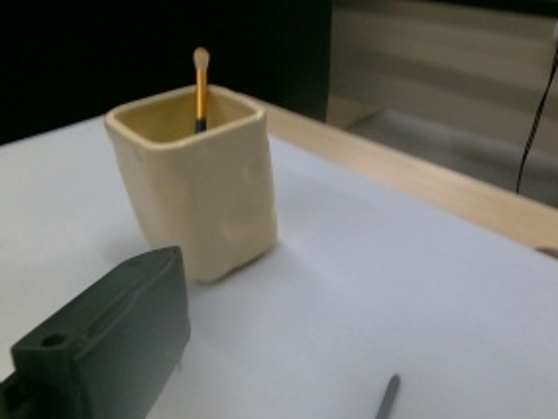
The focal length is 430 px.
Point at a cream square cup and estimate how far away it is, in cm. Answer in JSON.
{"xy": [195, 174], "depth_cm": 25.1}
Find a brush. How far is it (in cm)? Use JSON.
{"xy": [201, 54], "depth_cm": 30.1}
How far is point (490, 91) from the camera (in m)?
1.334
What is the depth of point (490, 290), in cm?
30.0
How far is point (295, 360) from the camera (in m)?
0.254
